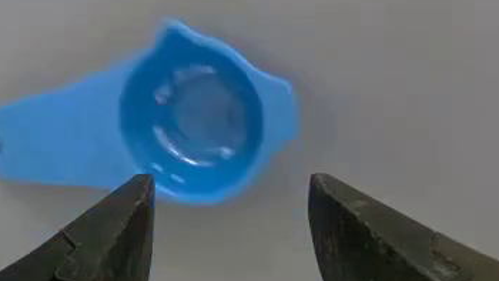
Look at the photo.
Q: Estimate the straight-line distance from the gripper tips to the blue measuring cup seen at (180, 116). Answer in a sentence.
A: The gap is 6.3 cm.
